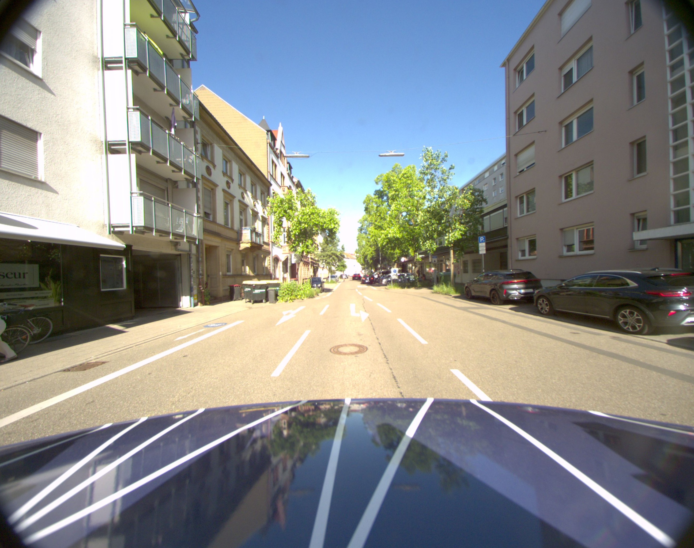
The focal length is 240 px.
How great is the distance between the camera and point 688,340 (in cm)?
553

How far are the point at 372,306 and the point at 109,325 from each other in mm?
10129

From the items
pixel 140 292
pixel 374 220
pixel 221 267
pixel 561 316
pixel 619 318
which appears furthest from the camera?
pixel 374 220

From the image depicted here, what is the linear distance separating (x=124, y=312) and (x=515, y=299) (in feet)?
50.2

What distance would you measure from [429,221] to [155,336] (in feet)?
55.7

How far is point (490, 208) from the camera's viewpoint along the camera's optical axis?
73.3 feet

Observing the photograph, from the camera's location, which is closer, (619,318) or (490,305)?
(619,318)

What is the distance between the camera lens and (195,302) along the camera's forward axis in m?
12.8

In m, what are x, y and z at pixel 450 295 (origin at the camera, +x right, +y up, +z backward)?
(6.92, -1.29, -16.51)

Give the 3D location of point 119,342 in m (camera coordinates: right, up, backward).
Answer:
(-6.41, -1.84, -6.81)

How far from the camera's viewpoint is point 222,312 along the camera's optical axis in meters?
12.0

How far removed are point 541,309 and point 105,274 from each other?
1512 centimetres

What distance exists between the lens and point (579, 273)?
1166 cm

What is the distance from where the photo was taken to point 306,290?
57.5ft

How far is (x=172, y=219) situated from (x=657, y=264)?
59.0 ft

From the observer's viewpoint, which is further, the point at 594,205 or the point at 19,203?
the point at 594,205

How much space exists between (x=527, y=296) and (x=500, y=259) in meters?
17.7

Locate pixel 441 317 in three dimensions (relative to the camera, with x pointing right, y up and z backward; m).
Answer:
(3.48, -1.51, -9.08)

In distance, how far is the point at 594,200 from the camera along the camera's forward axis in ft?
35.5

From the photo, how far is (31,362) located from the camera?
5.29m

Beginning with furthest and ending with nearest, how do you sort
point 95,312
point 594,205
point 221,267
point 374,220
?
1. point 374,220
2. point 221,267
3. point 594,205
4. point 95,312

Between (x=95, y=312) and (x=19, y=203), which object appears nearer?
(x=19, y=203)

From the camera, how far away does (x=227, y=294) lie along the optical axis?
16043 millimetres
